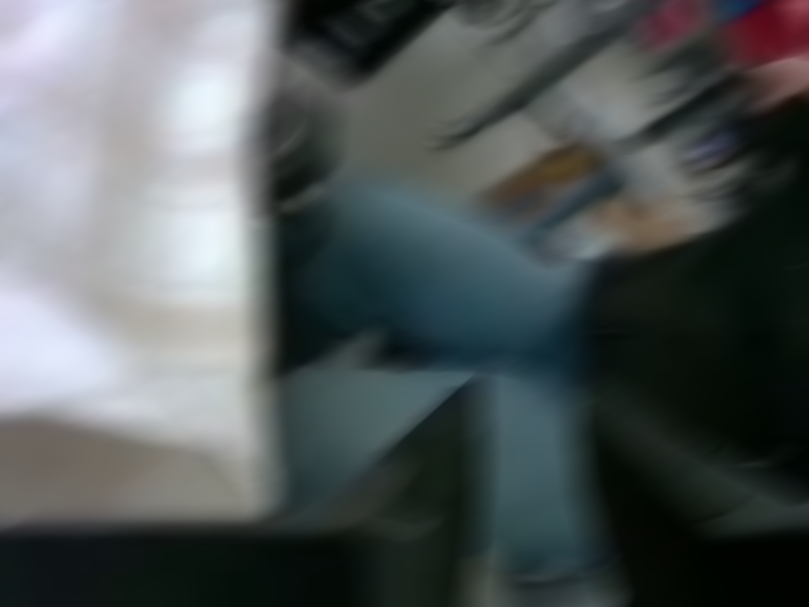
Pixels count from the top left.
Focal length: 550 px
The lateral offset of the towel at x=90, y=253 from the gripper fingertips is 16.2 centimeters to the left.
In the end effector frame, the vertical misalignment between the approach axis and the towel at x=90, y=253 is 0.4 centimeters up.
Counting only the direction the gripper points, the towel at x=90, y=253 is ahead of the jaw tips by 10.7 centimeters.
